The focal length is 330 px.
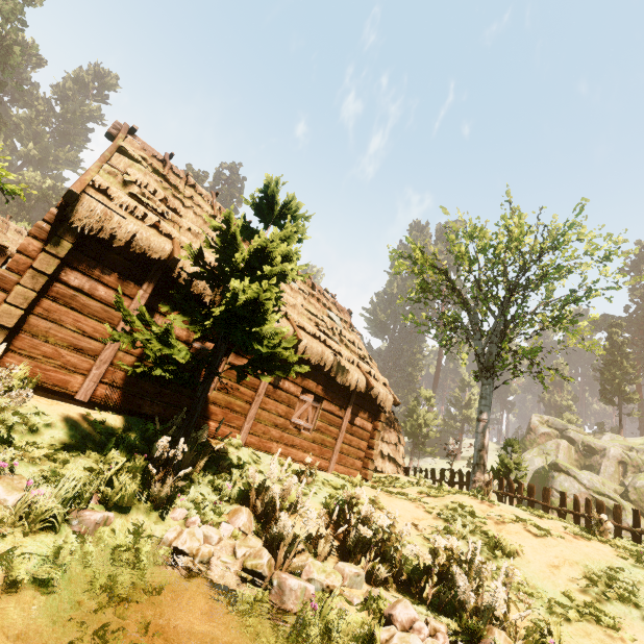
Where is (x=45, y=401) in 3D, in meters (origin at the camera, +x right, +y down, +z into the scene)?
(-4.73, 1.36, 5.76)

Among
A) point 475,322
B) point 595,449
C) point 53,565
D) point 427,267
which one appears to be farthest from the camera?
point 595,449

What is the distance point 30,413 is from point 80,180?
4430mm

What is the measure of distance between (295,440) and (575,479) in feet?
98.9

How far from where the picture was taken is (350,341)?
49.4 feet

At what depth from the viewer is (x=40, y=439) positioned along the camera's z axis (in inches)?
192

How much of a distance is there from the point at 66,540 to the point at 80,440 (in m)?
2.14

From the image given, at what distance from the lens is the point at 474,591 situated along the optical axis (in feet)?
17.7

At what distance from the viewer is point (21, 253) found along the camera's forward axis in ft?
20.3

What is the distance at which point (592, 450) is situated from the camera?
38.0 meters

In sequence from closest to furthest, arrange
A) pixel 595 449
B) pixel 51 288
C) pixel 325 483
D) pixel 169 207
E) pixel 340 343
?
pixel 51 288 < pixel 325 483 < pixel 169 207 < pixel 340 343 < pixel 595 449

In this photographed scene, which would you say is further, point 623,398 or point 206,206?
point 623,398

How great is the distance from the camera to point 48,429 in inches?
201

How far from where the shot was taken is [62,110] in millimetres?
77034

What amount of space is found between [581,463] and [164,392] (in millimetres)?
47567

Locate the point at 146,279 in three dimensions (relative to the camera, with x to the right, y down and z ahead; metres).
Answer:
(-3.97, -0.96, 7.57)

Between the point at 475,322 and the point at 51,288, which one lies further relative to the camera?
the point at 475,322

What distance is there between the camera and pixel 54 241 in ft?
20.5

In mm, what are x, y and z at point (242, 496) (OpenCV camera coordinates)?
(-1546, 3382, 6512)

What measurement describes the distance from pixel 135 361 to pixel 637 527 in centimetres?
1630

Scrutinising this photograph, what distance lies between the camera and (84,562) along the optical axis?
3686 mm

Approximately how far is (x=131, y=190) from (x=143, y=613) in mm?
7983
